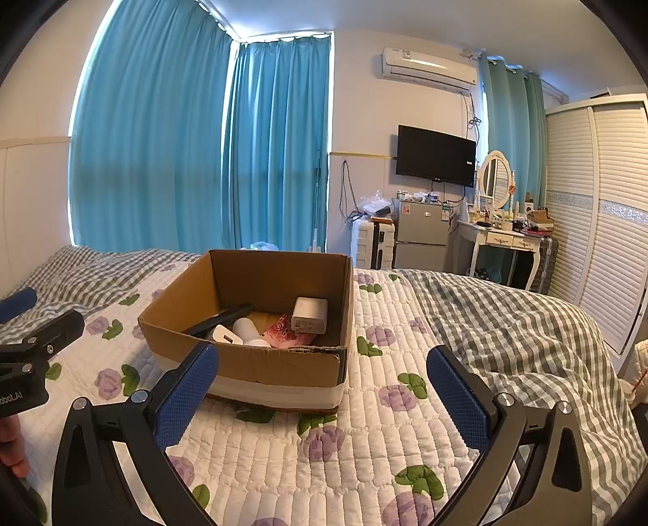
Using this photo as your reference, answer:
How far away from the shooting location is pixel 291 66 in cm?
172.0

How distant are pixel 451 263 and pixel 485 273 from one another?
0.327m

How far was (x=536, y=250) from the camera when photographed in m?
1.516

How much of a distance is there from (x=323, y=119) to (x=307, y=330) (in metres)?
2.110

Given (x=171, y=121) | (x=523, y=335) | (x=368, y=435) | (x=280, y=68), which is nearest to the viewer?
(x=368, y=435)

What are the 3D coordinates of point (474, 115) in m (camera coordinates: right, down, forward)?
(1.398, -1.454, 1.655)

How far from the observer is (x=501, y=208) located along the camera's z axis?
1784 mm

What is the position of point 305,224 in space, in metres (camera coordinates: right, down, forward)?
(-0.157, -0.425, 2.211)

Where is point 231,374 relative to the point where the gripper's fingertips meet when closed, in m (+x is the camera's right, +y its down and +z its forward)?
(-0.086, 0.058, 0.077)

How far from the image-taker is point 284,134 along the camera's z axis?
6.437 ft

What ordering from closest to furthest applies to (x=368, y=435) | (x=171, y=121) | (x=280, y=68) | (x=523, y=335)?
1. (x=368, y=435)
2. (x=523, y=335)
3. (x=171, y=121)
4. (x=280, y=68)

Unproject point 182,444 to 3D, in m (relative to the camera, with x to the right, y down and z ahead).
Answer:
(-0.147, 0.180, 0.185)

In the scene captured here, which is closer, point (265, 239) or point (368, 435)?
point (368, 435)

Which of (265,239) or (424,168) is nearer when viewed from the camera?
(424,168)

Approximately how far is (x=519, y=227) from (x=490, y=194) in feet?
1.285

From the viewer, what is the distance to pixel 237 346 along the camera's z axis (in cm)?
18.9

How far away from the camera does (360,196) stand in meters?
2.020

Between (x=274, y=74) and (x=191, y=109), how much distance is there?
3.111ft

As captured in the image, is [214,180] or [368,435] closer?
[368,435]

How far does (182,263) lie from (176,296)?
291mm

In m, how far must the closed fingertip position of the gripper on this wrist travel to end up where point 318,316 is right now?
0.215

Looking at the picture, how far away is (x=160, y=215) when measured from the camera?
1241 millimetres

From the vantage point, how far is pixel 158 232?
1.248 metres

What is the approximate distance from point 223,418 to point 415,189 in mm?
2108

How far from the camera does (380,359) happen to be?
0.312 m

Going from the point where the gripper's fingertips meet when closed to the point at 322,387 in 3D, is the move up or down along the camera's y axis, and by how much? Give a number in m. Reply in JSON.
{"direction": "down", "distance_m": 0.068}

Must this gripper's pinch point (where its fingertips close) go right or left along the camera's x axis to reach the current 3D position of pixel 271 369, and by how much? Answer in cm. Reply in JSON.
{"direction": "left", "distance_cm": 4.5}
